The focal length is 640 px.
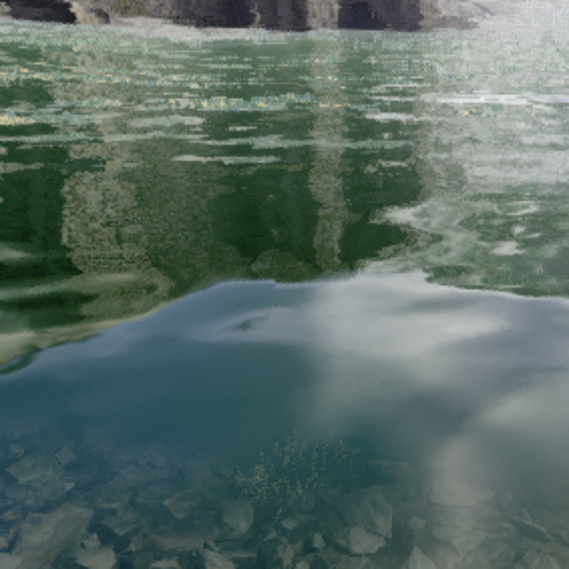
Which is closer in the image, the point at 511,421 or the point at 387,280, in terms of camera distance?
the point at 511,421

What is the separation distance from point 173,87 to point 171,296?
19.0 ft

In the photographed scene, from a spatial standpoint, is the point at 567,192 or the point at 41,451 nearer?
the point at 41,451

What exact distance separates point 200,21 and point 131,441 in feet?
29.9

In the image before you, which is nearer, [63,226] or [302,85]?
[63,226]

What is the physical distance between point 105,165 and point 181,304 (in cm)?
267

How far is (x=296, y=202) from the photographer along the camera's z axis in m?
5.44

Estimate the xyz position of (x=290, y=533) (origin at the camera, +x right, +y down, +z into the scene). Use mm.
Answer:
(32, 816, 2104)

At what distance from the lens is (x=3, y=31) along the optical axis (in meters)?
8.78

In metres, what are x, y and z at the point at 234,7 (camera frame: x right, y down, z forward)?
(-0.71, -4.54, 11.21)

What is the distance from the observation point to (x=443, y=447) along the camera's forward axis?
2.51m

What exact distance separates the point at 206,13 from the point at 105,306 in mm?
8530

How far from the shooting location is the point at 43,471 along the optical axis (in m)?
2.51

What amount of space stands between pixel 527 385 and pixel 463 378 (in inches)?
12.3

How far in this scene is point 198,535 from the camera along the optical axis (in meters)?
2.19

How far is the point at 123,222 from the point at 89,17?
643 centimetres

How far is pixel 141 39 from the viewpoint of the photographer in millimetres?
9624

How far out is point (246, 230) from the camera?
3598 millimetres

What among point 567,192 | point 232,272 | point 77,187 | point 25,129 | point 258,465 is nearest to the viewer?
point 258,465

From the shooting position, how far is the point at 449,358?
314 cm

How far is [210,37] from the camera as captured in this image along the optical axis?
32.9 ft

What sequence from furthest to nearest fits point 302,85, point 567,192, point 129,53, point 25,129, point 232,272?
point 129,53 > point 302,85 > point 25,129 > point 567,192 > point 232,272

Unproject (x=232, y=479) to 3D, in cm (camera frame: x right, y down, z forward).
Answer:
(-17, 72, 243)
